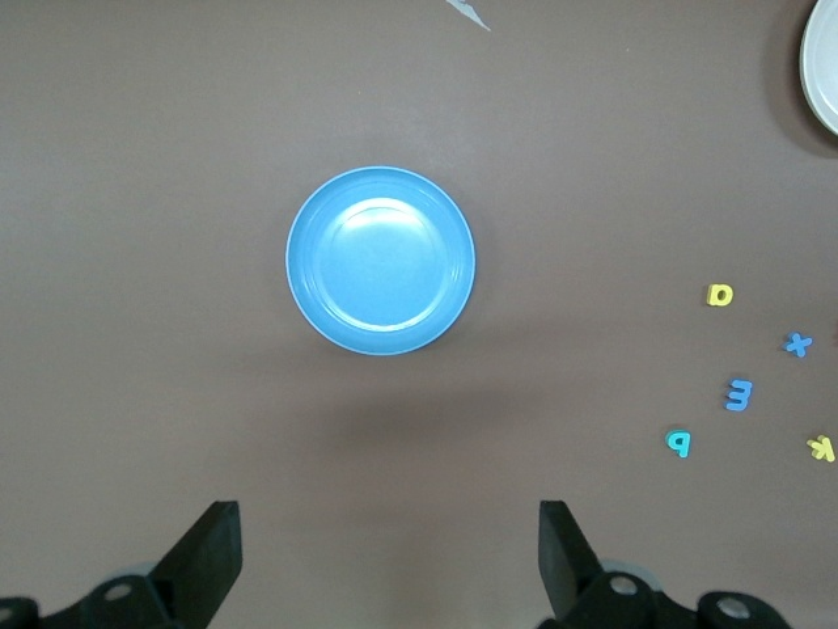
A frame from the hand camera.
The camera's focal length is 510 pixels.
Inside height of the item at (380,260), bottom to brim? 0.6 inches
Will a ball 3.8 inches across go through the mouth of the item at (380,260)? yes
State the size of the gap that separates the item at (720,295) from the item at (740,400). 3.6 inches
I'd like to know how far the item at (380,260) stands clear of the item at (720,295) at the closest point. 10.5 inches
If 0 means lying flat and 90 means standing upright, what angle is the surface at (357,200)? 7 deg
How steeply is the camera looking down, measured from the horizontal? 81 deg
